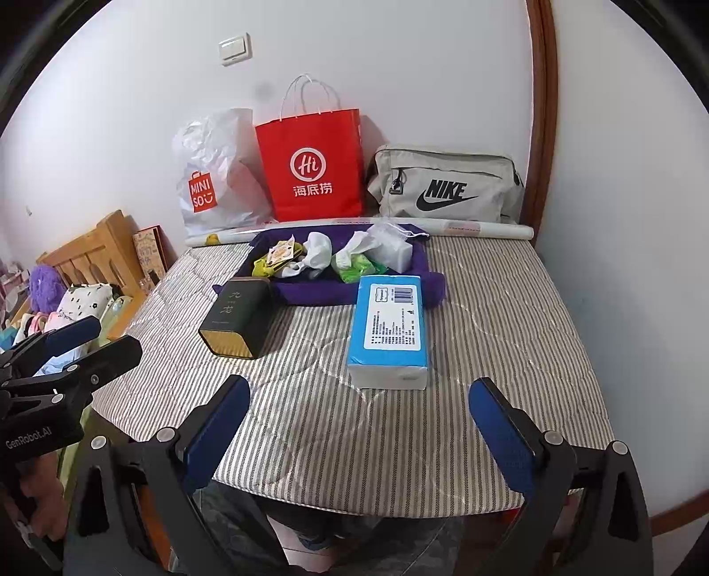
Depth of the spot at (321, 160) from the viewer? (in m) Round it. About 0.56 m
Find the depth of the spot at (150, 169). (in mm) About 655 mm
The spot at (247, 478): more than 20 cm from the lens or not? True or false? True
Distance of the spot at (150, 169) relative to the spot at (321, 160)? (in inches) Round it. About 26 in
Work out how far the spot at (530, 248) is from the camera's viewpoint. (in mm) About 540 mm
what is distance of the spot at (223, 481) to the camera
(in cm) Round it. About 24 cm
